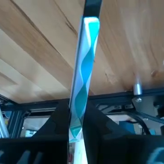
depth of the point at <63, 29>
Roughly 0.166 metres.
Need to know the nearer one: the point at <13, 126> or the point at <119, 73>.
The point at <119, 73> is the nearer one.
Depth estimate for the point at <44, 106>, please.
About 0.363 metres from the camera.
Estimate the camera's range to the point at <133, 47>.
Depth: 0.187 metres.
